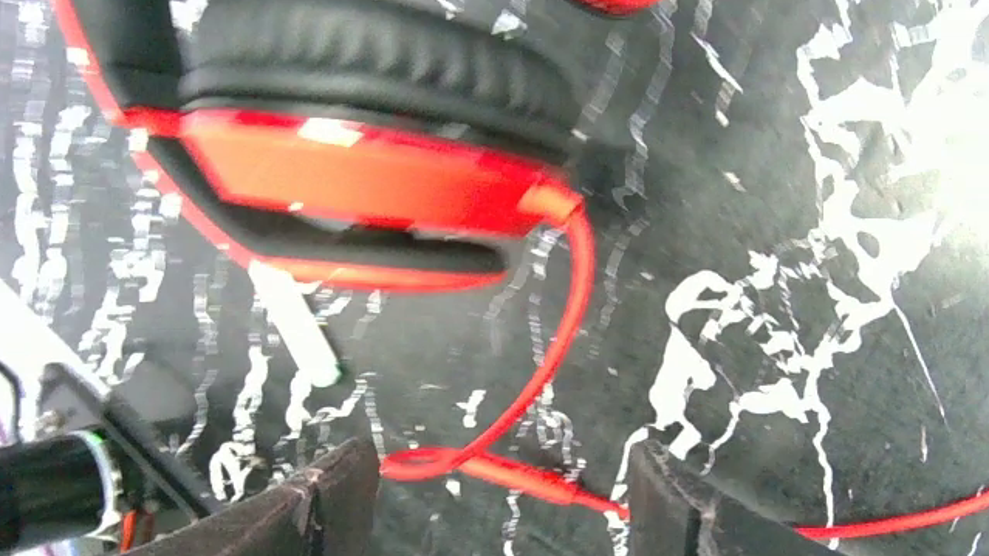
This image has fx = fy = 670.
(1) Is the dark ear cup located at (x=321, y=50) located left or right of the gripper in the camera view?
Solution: Left
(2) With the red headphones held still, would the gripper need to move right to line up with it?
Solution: Nope
